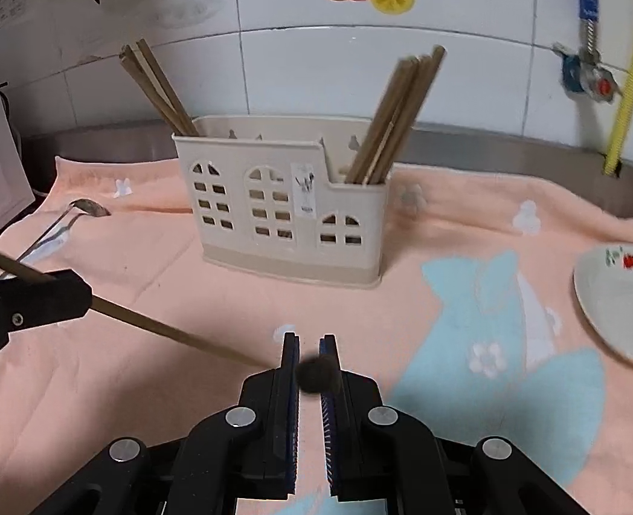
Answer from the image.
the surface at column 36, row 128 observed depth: 532 millimetres.
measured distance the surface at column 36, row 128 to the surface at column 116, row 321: 505 millimetres.
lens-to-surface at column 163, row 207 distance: 474 millimetres.
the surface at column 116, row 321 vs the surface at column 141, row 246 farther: The surface at column 141, row 246.
